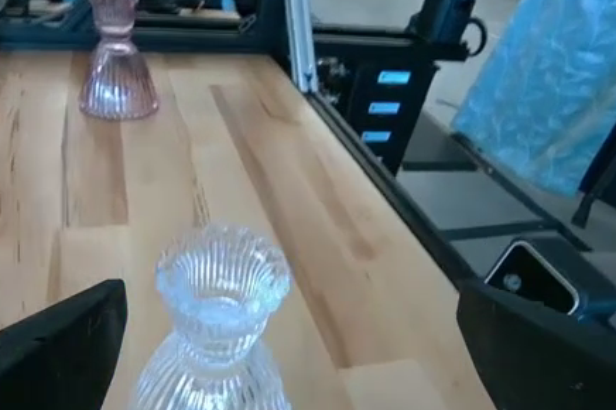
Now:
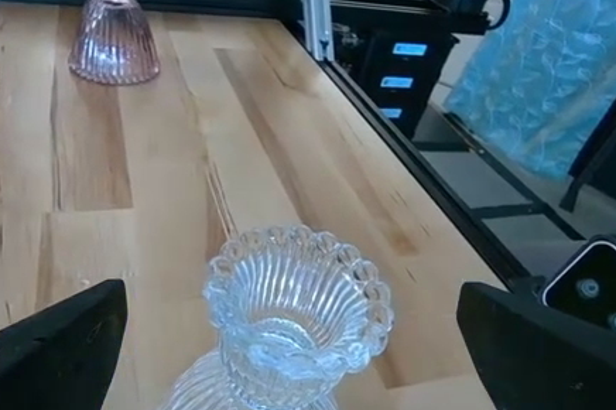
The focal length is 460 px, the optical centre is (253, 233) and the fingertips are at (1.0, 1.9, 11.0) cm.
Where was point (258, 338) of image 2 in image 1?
[201, 306]
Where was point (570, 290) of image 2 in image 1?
[500, 285]
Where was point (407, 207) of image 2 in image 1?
[372, 220]
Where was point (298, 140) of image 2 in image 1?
[279, 164]
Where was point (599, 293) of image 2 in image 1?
[521, 286]
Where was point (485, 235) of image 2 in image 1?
[441, 244]
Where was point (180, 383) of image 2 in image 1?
[147, 366]
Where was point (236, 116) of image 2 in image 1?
[224, 145]
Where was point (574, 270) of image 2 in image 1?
[502, 268]
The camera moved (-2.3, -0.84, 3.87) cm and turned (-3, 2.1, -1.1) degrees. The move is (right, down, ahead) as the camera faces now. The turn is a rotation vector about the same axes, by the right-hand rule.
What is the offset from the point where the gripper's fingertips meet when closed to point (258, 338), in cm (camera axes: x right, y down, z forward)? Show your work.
In image 1: (201, 306)
Lens distortion: small
Corrected for the turn = (201, 306) rotated by (3, -2.1, 1.1) degrees = (183, 281)
Disparity in x = 183 − 258 = -75 px
Pixels from centre = 183 − 253 = -70 px
Depth = (focal length × move right − pixels from centre × move ahead) ÷ disparity = (460 × (-2.3) − (-70) × 3.87) ÷ (-75) = (-1058 − (-270.9)) ÷ (-75) = -787.1 ÷ (-75) = 10.5 cm
Right of the camera = (x − centre x) × depth ÷ focal length = (258 − 253) × 10.5 ÷ 460 = 0.1 cm
Down from the camera = (y − centre y) × depth ÷ focal length = (338 − 233) × 10.5 ÷ 460 = 2.4 cm
Offset = (right, down, depth) − fingertips = (0.1, 2.4, 10.5) − (1.0, 1.9, 11.0) = (-0.9, 0.5, -0.5) cm
Between the fingers? yes
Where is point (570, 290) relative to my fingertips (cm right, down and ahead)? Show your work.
In image 1: (500, 285)
Lens distortion: small
Corrected for the turn = (500, 285) rotated by (3, -2.1, 1.1) degrees = (477, 264)
Disparity in x = 477 − 570 = -93 px
Pixels from centre = 477 − 253 = 224 px
Depth = (focal length × move right − pixels from centre × move ahead) ÷ disparity = (460 × (-2.3) − 224 × 3.87) ÷ (-93) = (-1058 − 866.88) ÷ (-93) = -1924.88 ÷ (-93) = 20.7 cm
Right of the camera ≈ 14.4 cm
Down from the camera ≈ 2.6 cm
Offset = (right, down, depth) − fingertips = (14.4, 2.6, 20.7) − (1.0, 1.9, 11.0) = (13.4, 0.7, 9.7) cm
Between the fingers? no
